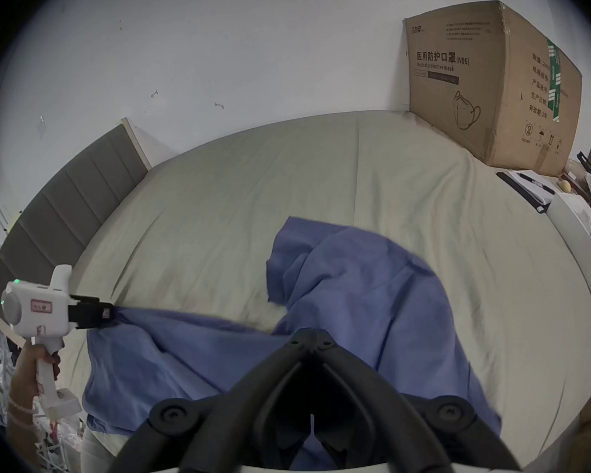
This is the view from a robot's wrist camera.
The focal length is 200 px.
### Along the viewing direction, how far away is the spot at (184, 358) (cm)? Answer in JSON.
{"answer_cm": 18.1}

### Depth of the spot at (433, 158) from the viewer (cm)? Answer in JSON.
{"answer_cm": 39.6}

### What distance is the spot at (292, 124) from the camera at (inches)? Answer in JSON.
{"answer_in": 30.2}

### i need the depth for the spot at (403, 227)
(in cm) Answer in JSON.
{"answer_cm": 26.5}

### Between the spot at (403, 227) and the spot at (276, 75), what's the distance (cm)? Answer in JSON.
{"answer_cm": 88.2}

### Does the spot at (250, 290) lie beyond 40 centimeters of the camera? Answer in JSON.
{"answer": false}

